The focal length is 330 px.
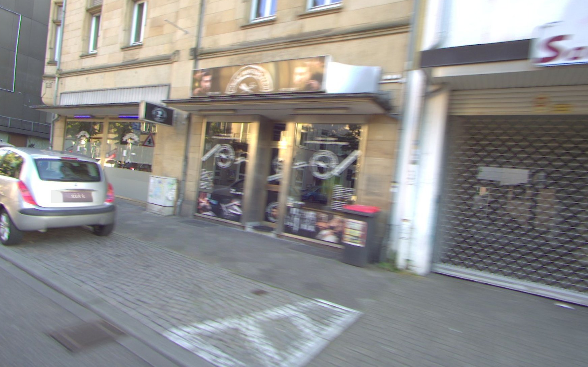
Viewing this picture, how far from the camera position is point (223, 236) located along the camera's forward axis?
24.5 ft

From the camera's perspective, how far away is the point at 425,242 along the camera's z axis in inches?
239

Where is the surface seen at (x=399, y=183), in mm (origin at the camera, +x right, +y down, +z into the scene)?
(2019, 7, 6329)

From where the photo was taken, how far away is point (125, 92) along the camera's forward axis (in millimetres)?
11156

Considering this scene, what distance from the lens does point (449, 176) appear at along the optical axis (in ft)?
24.0

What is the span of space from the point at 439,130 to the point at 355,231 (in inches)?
91.6

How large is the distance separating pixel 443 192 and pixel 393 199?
1.00 m

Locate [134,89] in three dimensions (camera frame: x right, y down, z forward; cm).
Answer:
(-524, -298, 1096)

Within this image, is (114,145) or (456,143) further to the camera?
(114,145)

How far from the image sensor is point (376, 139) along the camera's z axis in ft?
21.8

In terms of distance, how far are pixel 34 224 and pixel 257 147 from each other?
4.71 m

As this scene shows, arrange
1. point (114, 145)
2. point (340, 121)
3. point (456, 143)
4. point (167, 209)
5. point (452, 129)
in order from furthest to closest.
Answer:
1. point (114, 145)
2. point (167, 209)
3. point (456, 143)
4. point (340, 121)
5. point (452, 129)

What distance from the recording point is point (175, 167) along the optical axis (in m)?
9.66

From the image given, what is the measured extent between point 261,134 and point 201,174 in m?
2.20

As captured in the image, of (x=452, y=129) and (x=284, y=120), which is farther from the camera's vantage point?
(x=284, y=120)

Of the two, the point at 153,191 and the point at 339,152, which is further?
the point at 339,152

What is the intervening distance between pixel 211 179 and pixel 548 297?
26.3 feet

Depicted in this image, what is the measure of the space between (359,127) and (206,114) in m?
3.97

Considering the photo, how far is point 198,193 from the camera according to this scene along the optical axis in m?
9.26

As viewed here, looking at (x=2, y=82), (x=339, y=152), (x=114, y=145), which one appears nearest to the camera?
(x=114, y=145)

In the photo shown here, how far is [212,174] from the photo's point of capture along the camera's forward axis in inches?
379

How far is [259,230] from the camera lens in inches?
312

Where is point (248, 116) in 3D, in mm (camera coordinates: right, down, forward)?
(-1137, -1643, 8436)
